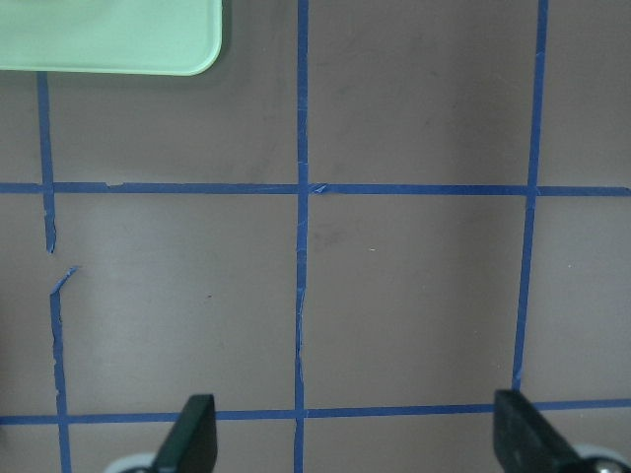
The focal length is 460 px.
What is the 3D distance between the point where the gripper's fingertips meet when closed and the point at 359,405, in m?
0.359

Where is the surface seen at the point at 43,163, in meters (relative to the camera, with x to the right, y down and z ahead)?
(-0.261, -0.072, 0.436)

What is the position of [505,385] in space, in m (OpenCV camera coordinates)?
(0.209, 0.164, 0.506)

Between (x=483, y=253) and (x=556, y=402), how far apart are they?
196mm

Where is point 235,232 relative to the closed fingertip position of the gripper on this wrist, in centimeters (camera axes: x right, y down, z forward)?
(-9.4, -6.4, 29.9)

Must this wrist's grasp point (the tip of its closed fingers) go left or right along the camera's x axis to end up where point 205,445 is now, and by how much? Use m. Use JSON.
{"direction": "left", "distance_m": 0.045}

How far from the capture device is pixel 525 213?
0.481 m

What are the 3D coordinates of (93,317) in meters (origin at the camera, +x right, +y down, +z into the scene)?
(-0.225, 0.080, 0.459)

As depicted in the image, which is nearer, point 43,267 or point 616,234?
point 43,267

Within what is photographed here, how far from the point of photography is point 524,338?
0.500m

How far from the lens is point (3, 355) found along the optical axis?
0.457 metres

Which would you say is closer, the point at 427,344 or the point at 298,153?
the point at 298,153

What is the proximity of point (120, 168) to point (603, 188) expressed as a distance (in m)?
0.496

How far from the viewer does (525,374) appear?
1.660 ft

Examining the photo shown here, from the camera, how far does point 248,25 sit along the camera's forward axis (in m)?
0.434

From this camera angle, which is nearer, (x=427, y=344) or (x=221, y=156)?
(x=221, y=156)

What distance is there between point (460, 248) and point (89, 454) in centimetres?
44.6

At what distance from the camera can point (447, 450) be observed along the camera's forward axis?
51.1 cm

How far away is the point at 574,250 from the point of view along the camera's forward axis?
491mm

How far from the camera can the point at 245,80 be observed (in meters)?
0.441

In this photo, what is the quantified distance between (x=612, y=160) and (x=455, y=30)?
216mm

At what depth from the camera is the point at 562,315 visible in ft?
1.641

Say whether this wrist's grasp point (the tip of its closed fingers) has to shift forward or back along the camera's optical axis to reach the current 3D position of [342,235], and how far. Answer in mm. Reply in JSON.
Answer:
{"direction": "forward", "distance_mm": 308}

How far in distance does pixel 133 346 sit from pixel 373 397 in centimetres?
25.7

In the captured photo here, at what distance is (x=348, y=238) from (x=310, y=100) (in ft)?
0.470
